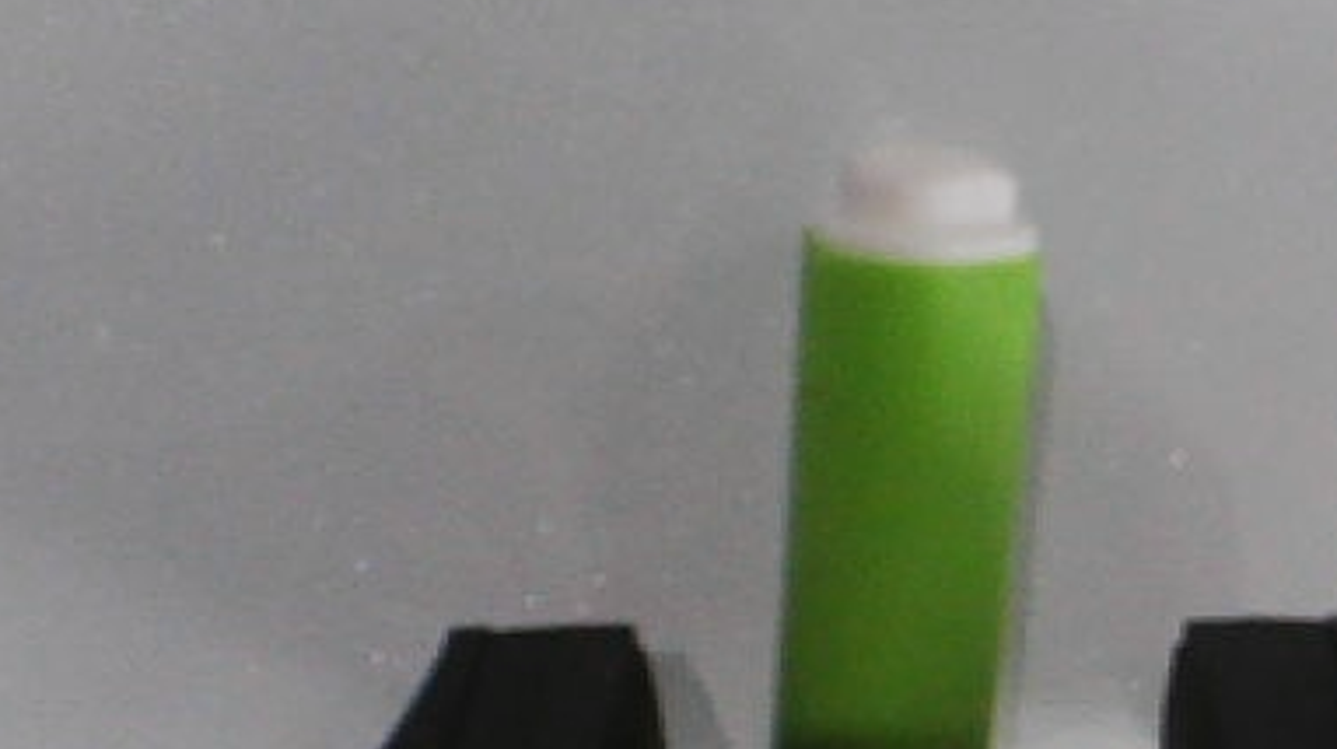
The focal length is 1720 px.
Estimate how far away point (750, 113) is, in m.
0.115
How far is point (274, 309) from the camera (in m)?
0.119
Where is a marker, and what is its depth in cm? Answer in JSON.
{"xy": [894, 691], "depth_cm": 11.7}
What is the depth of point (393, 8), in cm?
11.5
